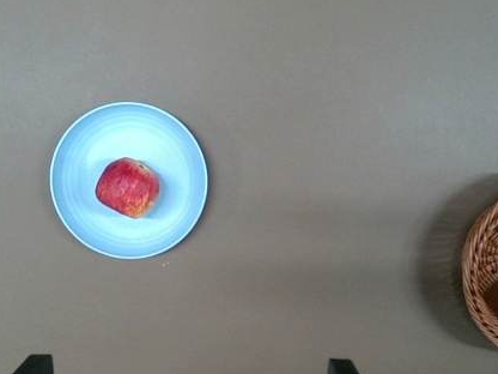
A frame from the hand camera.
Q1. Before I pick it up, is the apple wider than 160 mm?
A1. no

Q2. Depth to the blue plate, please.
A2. roughly 595 mm

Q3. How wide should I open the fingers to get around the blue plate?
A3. roughly 198 mm

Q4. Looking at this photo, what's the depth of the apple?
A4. roughly 539 mm

